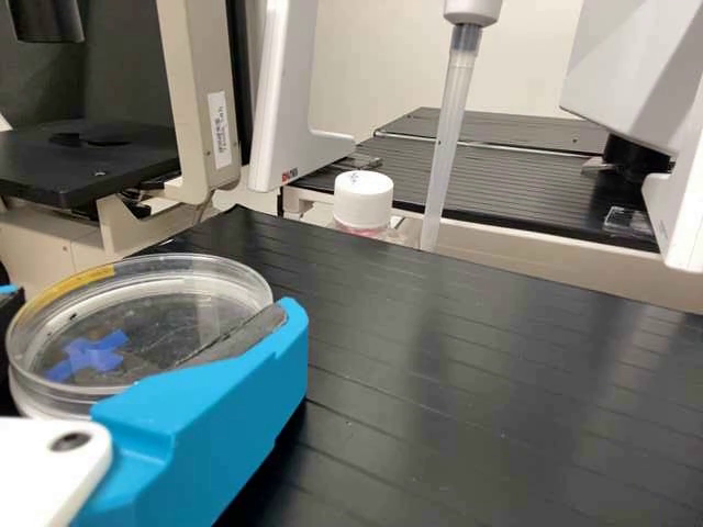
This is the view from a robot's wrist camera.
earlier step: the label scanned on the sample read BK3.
<question>If I'm looking through this camera, how far away is the point at x=320, y=256? Tell me briefly.</question>
<answer>About 24 centimetres.</answer>
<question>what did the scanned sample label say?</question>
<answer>the scanned label said BK3.</answer>
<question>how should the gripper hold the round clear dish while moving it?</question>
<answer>gently and level</answer>
<question>Camera distance of the white-capped bottle at pixel x=365, y=200? Answer in a sentence.</question>
<answer>The camera is 26 centimetres from the white-capped bottle at pixel x=365, y=200.</answer>
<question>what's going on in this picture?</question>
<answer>a blue gripper is holding a clear round dish over a black ridged work surface, with lab equipment and a white-capped bottle behind it.</answer>
<question>Next, the distance between the white-capped bottle at pixel x=365, y=200 and the point at x=320, y=256. Tell me briefly.</question>
<answer>roughly 4 centimetres</answer>
<question>Where along the depth axis is the point at x=46, y=155, counting from the camera? Tell me briefly.</question>
<answer>That's 28 centimetres.</answer>
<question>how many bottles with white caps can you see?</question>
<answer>just one</answer>
